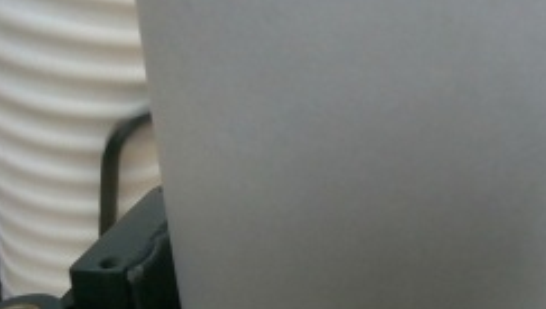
Is the spot at x=484, y=193 nearer to the camera than the spot at x=77, y=23, or the other way round?
Answer: Should be the spot at x=484, y=193.
Is the spot at x=57, y=164 nearer to the camera than the spot at x=491, y=198, or the other way round?
Answer: Should be the spot at x=491, y=198.
Is the spot at x=92, y=305 nearer to the camera than the spot at x=66, y=81, or the other way round?
Answer: Should be the spot at x=92, y=305.
